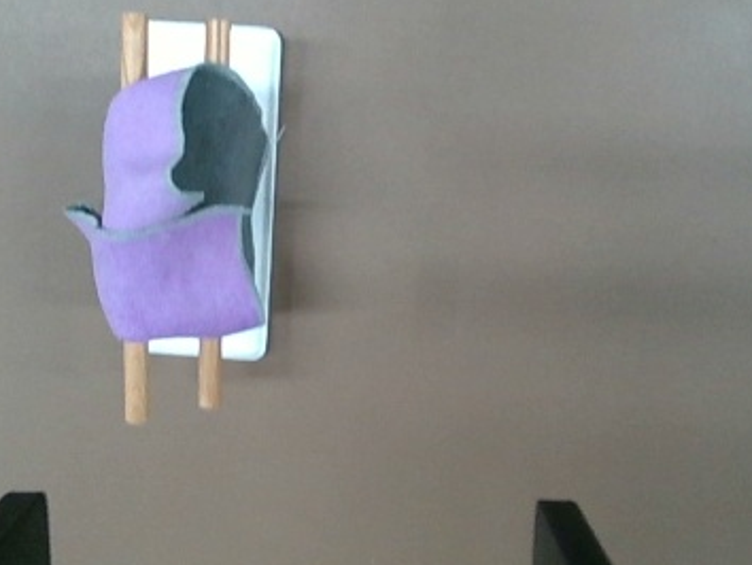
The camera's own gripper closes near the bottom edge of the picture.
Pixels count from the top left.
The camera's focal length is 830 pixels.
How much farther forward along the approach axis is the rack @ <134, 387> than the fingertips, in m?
0.328 metres

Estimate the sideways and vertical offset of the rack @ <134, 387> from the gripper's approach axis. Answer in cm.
Left: 11.8 centimetres, then down: 5.9 centimetres

